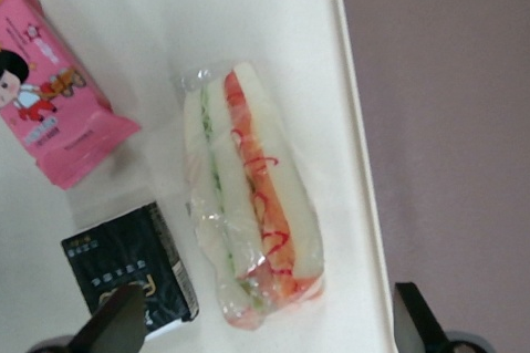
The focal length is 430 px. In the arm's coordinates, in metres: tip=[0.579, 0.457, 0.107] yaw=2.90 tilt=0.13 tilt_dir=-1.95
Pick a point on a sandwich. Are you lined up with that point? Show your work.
Sandwich: pixel (255, 207)
Spot straight below the gripper: (278, 249)
Gap right in the picture ≈ -0.011 m
Gap up in the picture ≈ 0.021 m
Picture right, in the arm's axes = (cos(yaw), sin(yaw)) = (cos(2.90), sin(2.90)) = (-0.971, 0.239)
Picture up, in the arm's axes = (-sin(yaw), cos(yaw)) = (-0.239, -0.971)
Move = gap right · picture right + gap up · picture up = -0.011 · (-0.971, 0.239) + 0.021 · (-0.239, -0.971) = (0.006, -0.023) m
Goal = tip + move = (0.579, 0.457) + (0.006, -0.023) = (0.585, 0.434) m
Length of the move = √(0.006² + (-0.023)²) = 0.024 m
Lined up (within 0.02 m)? 0.024 ≥ 0.02, so no
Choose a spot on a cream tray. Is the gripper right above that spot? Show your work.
Cream tray: pixel (273, 8)
Spot straight below the gripper: (278, 249)
Gap right in the picture ≈ -0.003 m
Gap up in the picture ≈ 0.138 m
Picture right, in the arm's axes = (cos(yaw), sin(yaw)) = (cos(2.90), sin(2.90)) = (-0.971, 0.239)
Picture up, in the arm's axes = (-sin(yaw), cos(yaw)) = (-0.239, -0.971)
Move = gap right · picture right + gap up · picture up = -0.003 · (-0.971, 0.239) + 0.138 · (-0.239, -0.971) = (-0.030, -0.135) m
Goal = tip + move = (0.579, 0.457) + (-0.030, -0.135) = (0.549, 0.322) m
Length of the move = √((-0.030)² + (-0.135)²) = 0.138 m
Lined up (within 0.02 m)? 0.138 ≥ 0.02, so no
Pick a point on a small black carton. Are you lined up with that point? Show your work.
Small black carton: pixel (132, 270)
Spot straight below the gripper: (278, 249)
Gap right in the picture ≈ -0.083 m
Gap up in the picture ≈ -0.017 m
Picture right, in the arm's axes = (cos(yaw), sin(yaw)) = (cos(2.90), sin(2.90)) = (-0.971, 0.239)
Picture up, in the arm's axes = (-sin(yaw), cos(yaw)) = (-0.239, -0.971)
Move = gap right · picture right + gap up · picture up = -0.083 · (-0.971, 0.239) + (-0.017) · (-0.239, -0.971) = (0.085, -0.003) m
Goal = tip + move = (0.579, 0.457) + (0.085, -0.003) = (0.664, 0.454) m
Length of the move = √(0.085² + (-0.003)²) = 0.085 m
Lined up (within 0.02 m)? 0.085 ≥ 0.02, so no
